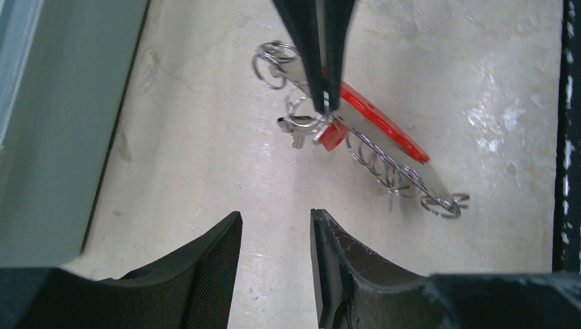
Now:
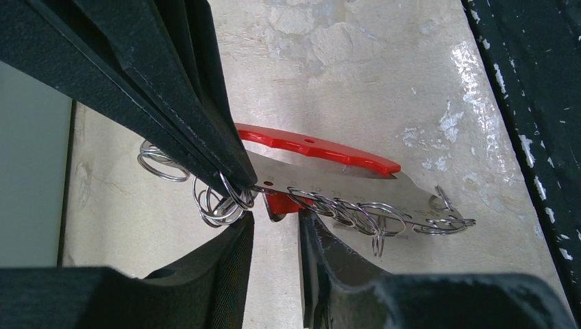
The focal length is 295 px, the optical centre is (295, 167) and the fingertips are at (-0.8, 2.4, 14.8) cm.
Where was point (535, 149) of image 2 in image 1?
[574, 155]
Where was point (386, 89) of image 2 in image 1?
[468, 70]
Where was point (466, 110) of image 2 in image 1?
[530, 108]
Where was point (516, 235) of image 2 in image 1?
[533, 216]
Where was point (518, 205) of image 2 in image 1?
[542, 194]
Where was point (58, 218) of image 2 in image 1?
[117, 101]
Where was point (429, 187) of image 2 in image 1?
[474, 162]
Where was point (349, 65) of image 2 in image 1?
[442, 38]
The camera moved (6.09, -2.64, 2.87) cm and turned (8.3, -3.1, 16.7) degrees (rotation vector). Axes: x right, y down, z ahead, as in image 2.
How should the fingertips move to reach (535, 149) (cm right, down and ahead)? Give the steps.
In image 1: (574, 155)
Lens distortion: small
Without the rotation = (574, 155) rotated by (-8.3, 3.1, -16.7) degrees = (591, 112)
Disparity in x = 591 - 535 = 56 px
Pixels from centre = 591 - 295 = 296 px
Depth = (focal length * move right - pixels from centre * move ahead) / disparity = (295 * 6.09 - 296 * 2.87) / 56 = (1796.55 - 849.52) / 56 = 947.03 / 56 = 16.9 cm
Right of the camera ≈ 13.9 cm
Down from the camera ≈ -1.0 cm
Offset = (right, down, depth) - fingertips = (13.9, -1.0, 16.9) - (-0.8, 2.4, 14.8) = (14.7, -3.4, 2.1) cm
Between the fingers? no
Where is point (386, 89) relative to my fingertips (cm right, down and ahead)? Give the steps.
In image 1: (468, 70)
Lens distortion: small
Without the rotation = (468, 70) rotated by (-8.3, 3.1, -16.7) degrees = (452, 66)
Disparity in x = 452 - 386 = 66 px
Pixels from centre = 452 - 295 = 157 px
Depth = (focal length * move right - pixels from centre * move ahead) / disparity = (295 * 6.09 - 157 * 2.87) / 66 = (1796.55 - 450.59) / 66 = 1345.96 / 66 = 20.4 cm
Right of the camera = (x - centre x) * depth / focal length = (386 - 295) * 20.4 / 295 = 6.3 cm
Down from the camera = (y - centre y) * depth / focal length = (89 - 167) * 20.4 / 295 = -5.4 cm
Offset = (right, down, depth) - fingertips = (6.3, -5.4, 20.4) - (-0.8, 2.4, 14.8) = (7.1, -7.8, 5.6) cm
Between the fingers? no
